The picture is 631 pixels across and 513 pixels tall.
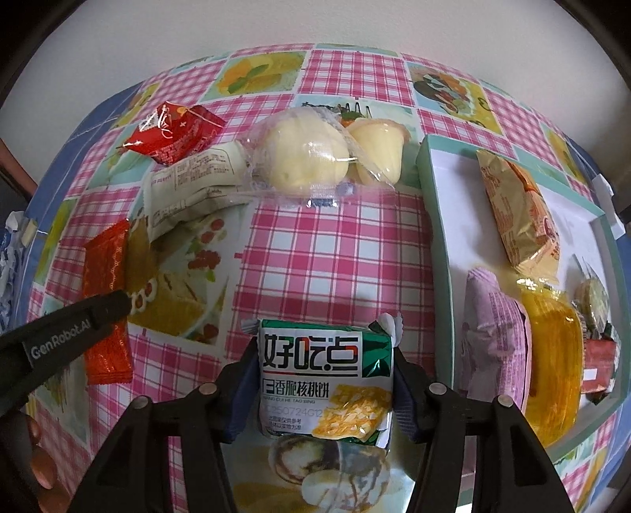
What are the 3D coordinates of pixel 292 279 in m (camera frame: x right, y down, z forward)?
(-0.015, 0.001, 0.137)

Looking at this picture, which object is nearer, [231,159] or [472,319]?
[472,319]

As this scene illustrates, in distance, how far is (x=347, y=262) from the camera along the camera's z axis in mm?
140

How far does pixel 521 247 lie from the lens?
0.114m

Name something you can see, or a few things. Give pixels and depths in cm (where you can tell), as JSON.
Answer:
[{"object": "gold packet", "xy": [517, 213], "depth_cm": 11.7}, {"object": "orange jelly", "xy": [552, 355]}, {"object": "lilac packet", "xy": [493, 328], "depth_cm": 8.3}, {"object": "tray", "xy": [434, 221], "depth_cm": 12.6}]

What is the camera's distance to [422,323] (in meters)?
0.129

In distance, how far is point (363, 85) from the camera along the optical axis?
0.200 m

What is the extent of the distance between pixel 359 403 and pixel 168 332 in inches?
4.66

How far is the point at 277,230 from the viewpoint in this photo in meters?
0.147

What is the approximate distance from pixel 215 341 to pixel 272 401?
0.059m

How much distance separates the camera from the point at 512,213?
122 millimetres

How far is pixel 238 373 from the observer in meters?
0.082

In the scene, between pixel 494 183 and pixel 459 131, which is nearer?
pixel 494 183

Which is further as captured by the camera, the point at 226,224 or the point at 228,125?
the point at 228,125

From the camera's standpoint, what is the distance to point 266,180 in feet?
0.417

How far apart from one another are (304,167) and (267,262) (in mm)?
59

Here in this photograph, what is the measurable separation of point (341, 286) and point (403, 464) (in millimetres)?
113

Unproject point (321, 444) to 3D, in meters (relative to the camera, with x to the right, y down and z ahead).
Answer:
(0.001, 0.089, 0.108)
